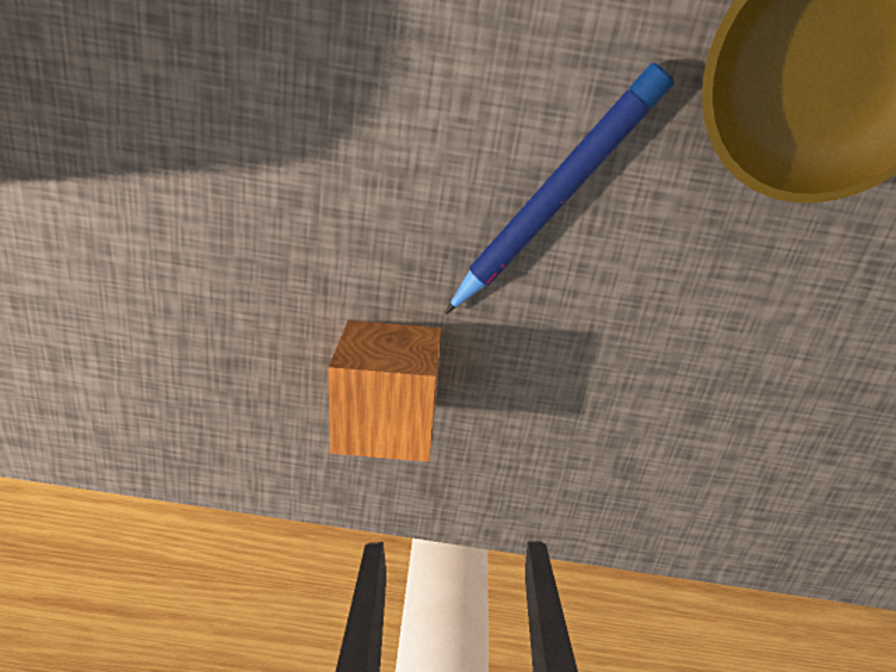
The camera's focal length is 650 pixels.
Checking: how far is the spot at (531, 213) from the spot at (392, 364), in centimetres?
7.0 centimeters.
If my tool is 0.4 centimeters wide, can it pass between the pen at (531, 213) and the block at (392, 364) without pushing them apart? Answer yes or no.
Yes.
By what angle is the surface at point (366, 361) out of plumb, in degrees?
0°.
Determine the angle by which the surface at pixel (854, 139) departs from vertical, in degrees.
50°.
